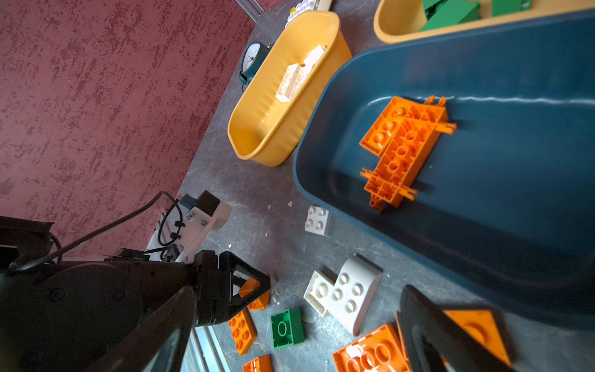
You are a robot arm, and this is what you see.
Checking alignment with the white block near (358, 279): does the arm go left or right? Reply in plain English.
The white block near (358, 279) lies to the gripper's right.
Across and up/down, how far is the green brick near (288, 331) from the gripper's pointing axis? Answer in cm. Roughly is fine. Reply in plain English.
To line the gripper up with the green brick near (288, 331) in its own frame, it should move 1 cm to the left and 16 cm down.
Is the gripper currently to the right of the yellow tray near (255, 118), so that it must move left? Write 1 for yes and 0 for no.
1
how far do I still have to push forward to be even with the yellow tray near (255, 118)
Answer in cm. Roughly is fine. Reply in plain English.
In the pointing direction, the distance still to close between the jaws and the yellow tray near (255, 118) is 39 cm.
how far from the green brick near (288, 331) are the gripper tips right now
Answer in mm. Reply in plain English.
Distance from the claw tips to the green brick near (288, 331) is estimated at 179 mm.
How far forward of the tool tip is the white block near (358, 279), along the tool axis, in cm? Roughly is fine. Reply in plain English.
In the pointing direction, the distance still to close between the jaws and the white block near (358, 279) is 8 cm.
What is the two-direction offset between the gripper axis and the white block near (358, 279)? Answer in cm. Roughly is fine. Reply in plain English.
The alignment correction needed for the white block near (358, 279) in the gripper's frame is 6 cm to the right and 8 cm down.
